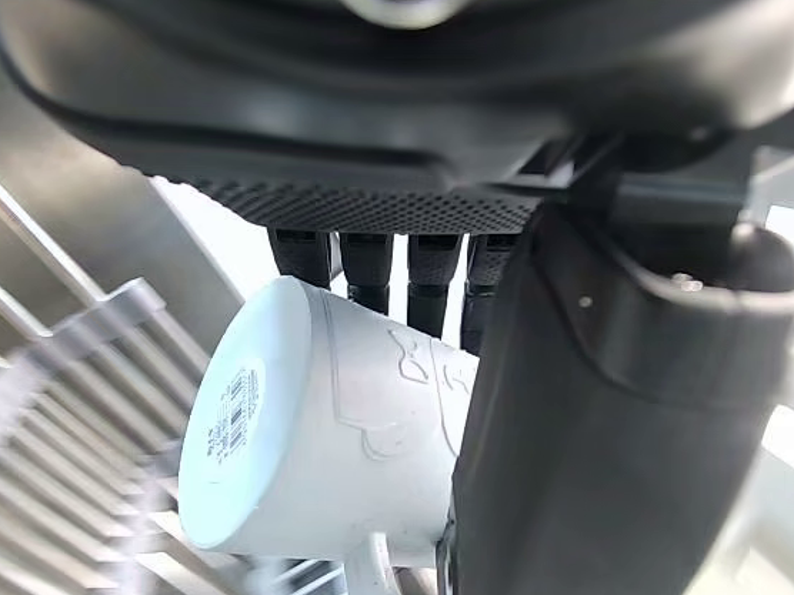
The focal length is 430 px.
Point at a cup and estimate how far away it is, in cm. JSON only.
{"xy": [314, 435], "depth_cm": 8.3}
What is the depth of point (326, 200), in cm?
7.3
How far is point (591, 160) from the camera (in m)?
0.049
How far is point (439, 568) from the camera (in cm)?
8.6
